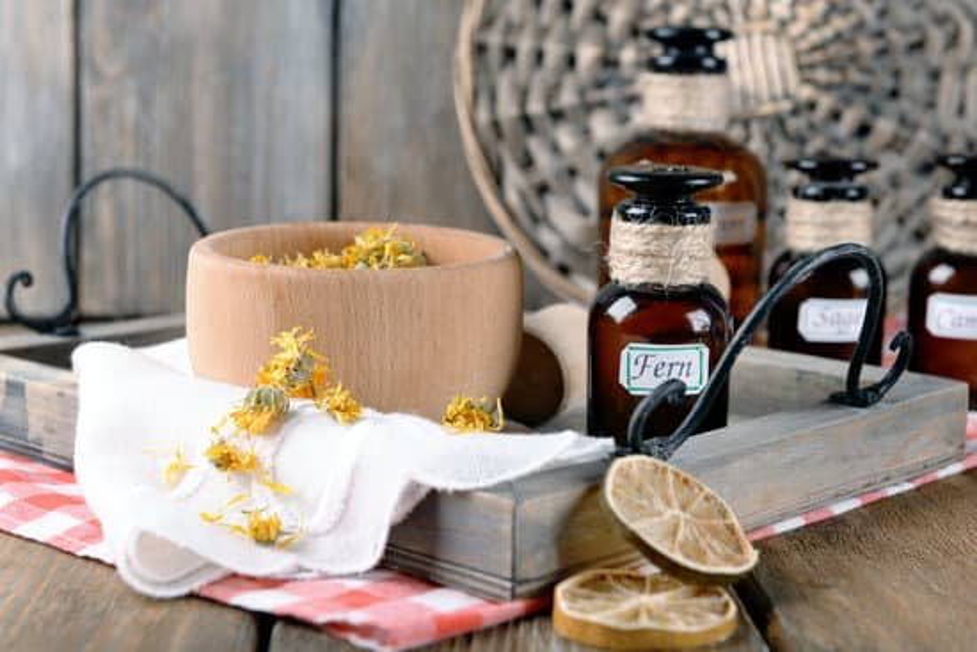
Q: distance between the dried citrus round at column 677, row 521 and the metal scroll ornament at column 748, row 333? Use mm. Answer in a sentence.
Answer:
Taking depth into account, the dried citrus round at column 677, row 521 and the metal scroll ornament at column 748, row 333 are 81 mm apart.
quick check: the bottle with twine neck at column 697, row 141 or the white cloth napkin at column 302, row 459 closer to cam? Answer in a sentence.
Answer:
Looking at the bottle with twine neck at column 697, row 141 and the white cloth napkin at column 302, row 459, the camera sits closer to the white cloth napkin.
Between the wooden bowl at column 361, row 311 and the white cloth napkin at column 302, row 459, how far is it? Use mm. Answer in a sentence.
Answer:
The Euclidean distance from the white cloth napkin at column 302, row 459 to the wooden bowl at column 361, row 311 measures 67 mm.
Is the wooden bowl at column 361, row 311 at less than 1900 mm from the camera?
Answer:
yes
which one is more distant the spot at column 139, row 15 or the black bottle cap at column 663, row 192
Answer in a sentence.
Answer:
Between the spot at column 139, row 15 and the black bottle cap at column 663, row 192, the object deeper in the scene is the spot at column 139, row 15.
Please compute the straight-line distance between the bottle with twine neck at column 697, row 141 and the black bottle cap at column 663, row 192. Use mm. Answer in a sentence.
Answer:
The estimated distance from the black bottle cap at column 663, row 192 to the bottle with twine neck at column 697, row 141 is 230 mm.
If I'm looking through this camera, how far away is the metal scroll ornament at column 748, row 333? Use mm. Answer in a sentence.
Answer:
Relative to the camera, the metal scroll ornament at column 748, row 333 sits at a depth of 801 mm.
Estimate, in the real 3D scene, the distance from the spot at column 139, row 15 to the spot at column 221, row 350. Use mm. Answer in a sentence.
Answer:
The 3D distance between the spot at column 139, row 15 and the spot at column 221, row 350 comes to 427 mm.
